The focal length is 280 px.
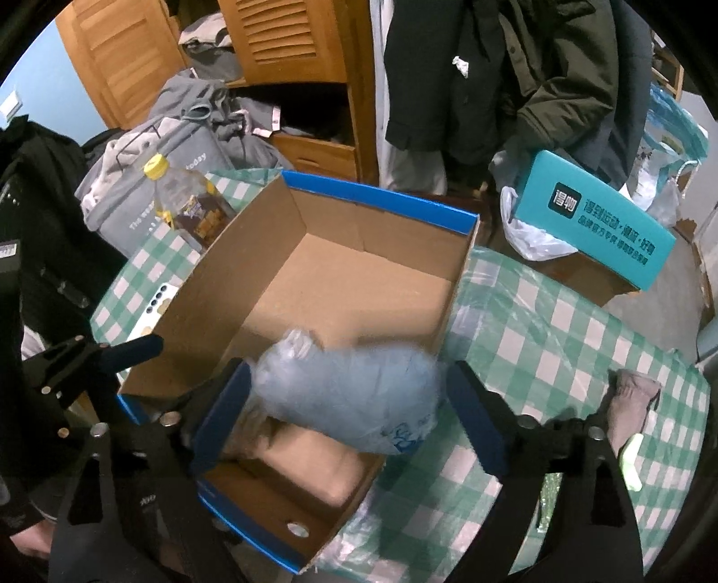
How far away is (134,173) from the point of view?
390 millimetres

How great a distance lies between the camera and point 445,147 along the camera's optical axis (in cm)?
47.5

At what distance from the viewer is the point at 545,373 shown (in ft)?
0.807

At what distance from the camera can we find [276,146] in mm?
856

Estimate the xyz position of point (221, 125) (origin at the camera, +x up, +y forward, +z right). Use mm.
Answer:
(536, 719, -412)

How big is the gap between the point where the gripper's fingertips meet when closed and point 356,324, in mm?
179

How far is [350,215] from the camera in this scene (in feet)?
0.987

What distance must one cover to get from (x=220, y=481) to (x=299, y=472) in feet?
0.282

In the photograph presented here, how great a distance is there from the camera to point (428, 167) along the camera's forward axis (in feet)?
2.278

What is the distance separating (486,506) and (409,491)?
0.292ft

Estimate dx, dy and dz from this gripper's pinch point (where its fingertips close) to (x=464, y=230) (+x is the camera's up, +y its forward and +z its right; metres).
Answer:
(0.090, 0.102, 0.104)

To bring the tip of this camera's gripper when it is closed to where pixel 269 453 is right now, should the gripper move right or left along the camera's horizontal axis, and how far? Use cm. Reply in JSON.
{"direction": "left", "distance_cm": 8.2}

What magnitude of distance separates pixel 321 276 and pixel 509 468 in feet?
1.016

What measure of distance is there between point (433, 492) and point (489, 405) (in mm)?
204

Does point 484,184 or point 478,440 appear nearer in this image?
point 478,440

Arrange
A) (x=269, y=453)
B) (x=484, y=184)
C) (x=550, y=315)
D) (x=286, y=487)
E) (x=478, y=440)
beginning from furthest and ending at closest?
1. (x=484, y=184)
2. (x=550, y=315)
3. (x=269, y=453)
4. (x=286, y=487)
5. (x=478, y=440)

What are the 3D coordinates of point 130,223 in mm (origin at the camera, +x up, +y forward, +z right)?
(138, 429, -446)

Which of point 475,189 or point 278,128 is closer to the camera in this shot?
point 475,189

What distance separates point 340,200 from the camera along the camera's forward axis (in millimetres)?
286

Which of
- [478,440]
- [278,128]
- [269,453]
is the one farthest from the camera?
[278,128]

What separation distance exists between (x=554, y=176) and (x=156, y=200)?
0.571 m

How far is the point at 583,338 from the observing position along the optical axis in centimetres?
24.9

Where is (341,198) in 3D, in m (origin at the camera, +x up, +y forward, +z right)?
(0.097, 0.285, -0.007)

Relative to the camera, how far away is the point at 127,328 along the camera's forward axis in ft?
1.168

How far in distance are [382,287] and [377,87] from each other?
48.7 centimetres

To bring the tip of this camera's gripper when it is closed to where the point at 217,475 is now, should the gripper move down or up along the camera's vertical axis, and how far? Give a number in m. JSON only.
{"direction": "down", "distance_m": 0.125}

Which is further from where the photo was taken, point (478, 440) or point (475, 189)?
point (475, 189)
